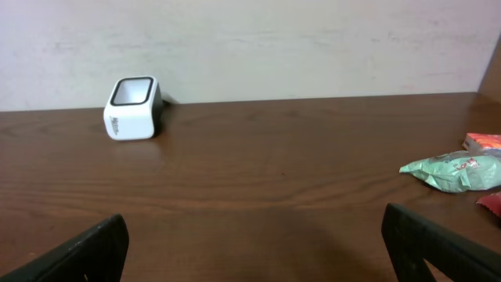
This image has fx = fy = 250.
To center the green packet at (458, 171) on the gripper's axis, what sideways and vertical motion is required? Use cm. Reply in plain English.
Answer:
The in-plane displacement from the gripper axis to the green packet at (458, 171) amounts to 25.7 centimeters right and 9.3 centimeters down.
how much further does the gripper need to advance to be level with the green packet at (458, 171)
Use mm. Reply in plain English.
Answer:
The approach-axis offset between the TCP and the green packet at (458, 171) is 195 millimeters.
